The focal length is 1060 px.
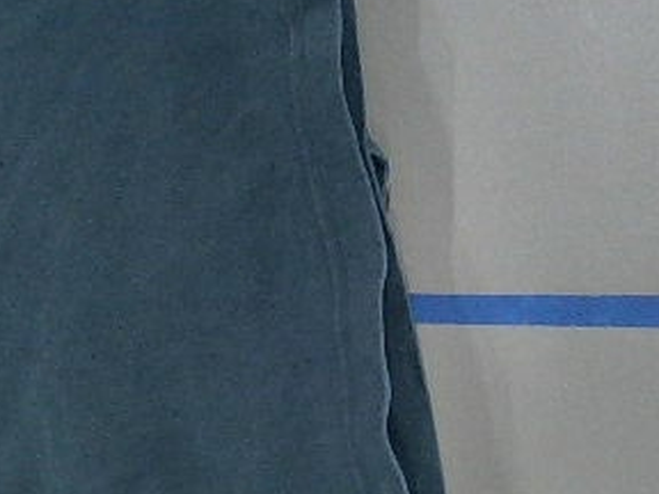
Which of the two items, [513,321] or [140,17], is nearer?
[513,321]

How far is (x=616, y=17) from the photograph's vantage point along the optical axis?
33.7 cm

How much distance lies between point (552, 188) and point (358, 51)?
3.06 inches

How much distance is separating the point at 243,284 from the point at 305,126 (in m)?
0.058

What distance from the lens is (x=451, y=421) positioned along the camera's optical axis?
1.119 ft

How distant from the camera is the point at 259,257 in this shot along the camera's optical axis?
360 millimetres

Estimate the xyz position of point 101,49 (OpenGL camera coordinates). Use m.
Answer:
(-0.083, 0.072, -0.395)

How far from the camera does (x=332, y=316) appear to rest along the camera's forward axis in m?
0.349

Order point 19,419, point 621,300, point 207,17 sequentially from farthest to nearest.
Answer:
point 19,419 > point 207,17 > point 621,300

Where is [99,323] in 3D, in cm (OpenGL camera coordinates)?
(-8.5, -2.8, -38.8)

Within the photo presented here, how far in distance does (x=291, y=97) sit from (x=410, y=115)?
0.130 feet

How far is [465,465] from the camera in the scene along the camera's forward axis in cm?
33.8

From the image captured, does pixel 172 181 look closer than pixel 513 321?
No

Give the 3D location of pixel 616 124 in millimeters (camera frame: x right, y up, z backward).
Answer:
(88, 37, -333)

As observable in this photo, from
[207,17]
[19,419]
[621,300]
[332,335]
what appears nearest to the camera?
[621,300]

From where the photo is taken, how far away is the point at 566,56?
0.341 m

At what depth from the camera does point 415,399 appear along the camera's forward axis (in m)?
0.342

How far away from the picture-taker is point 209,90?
0.369 meters

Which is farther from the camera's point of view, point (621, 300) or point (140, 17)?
point (140, 17)

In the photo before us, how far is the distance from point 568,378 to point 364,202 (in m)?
0.085

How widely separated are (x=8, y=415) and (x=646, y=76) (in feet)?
0.847

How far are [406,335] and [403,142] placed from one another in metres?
0.064

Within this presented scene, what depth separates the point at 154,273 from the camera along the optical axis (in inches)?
14.94
